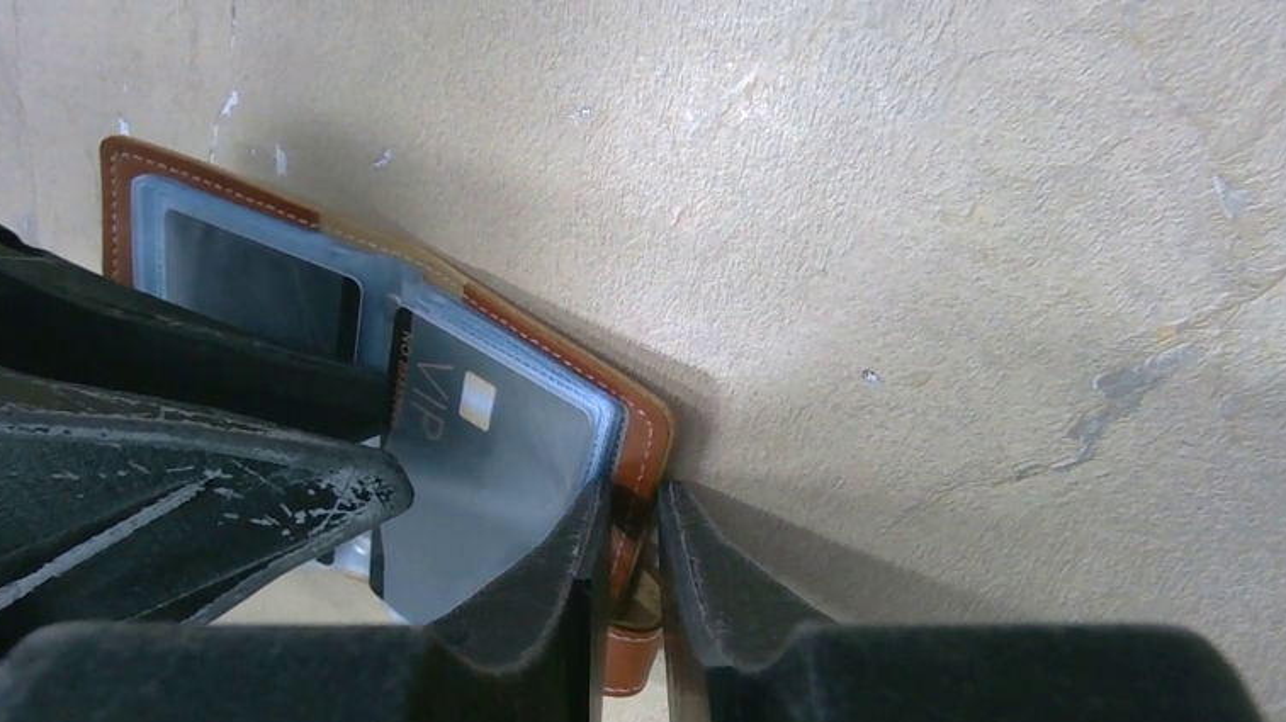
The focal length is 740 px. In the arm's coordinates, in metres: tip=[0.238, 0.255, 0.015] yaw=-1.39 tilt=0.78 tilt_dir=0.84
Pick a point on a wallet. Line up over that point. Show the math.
Wallet: at (133, 160)
Spot straight below the gripper: (632, 495)
Offset right in the picture ≈ -0.123 m
Offset up in the picture ≈ 0.066 m
Picture right, in the arm's axes = (cos(yaw), sin(yaw)) = (cos(-1.39), sin(-1.39)) = (0.180, -0.984)
Picture up, in the arm's axes = (-sin(yaw), cos(yaw)) = (0.984, 0.180)
Move = offset right × picture right + offset up × picture up = -0.123 × (0.180, -0.984) + 0.066 × (0.984, 0.180) = (0.043, 0.133) m
Goal = tip + move = (0.238, 0.255) + (0.043, 0.133) = (0.281, 0.388) m
Distance to move = √(0.043² + 0.133²) = 0.140 m
Lined up before the move (within 0.02 m)? 0.140 ≥ 0.02, so no
